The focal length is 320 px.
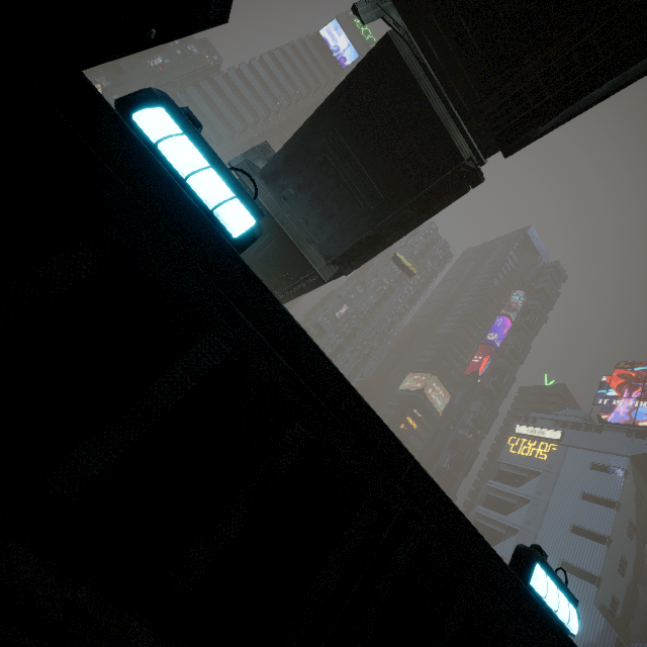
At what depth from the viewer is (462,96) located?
955 centimetres

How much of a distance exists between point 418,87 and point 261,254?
917cm

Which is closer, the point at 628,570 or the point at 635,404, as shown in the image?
the point at 628,570

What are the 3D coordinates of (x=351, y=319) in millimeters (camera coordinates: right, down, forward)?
(6021, -766, 70062)

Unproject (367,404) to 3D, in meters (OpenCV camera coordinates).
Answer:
(0.40, 0.74, 2.96)

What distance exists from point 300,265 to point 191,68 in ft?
219

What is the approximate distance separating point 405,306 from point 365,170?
71.4 meters

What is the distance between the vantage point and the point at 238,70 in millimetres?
58281

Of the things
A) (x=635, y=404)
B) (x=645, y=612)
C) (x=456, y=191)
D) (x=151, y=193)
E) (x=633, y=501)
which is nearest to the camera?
(x=151, y=193)

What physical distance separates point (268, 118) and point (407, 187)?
63614 mm

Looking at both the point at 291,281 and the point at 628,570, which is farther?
the point at 628,570

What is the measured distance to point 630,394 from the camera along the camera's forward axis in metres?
62.9

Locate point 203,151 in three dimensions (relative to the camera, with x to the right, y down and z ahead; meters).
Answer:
(-0.94, -1.35, 2.54)

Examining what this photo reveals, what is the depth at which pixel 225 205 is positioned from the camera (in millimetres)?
2506

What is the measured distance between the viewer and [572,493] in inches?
2221

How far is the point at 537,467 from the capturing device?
63844mm

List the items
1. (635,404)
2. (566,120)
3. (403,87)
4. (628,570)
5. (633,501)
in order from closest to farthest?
(566,120)
(403,87)
(628,570)
(633,501)
(635,404)

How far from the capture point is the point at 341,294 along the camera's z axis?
74.8 meters

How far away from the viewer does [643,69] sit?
20.6 feet

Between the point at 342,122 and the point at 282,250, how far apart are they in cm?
548

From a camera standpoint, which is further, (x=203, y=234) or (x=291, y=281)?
(x=291, y=281)

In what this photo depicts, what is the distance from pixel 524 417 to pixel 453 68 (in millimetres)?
83279

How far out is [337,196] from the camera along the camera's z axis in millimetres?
11641
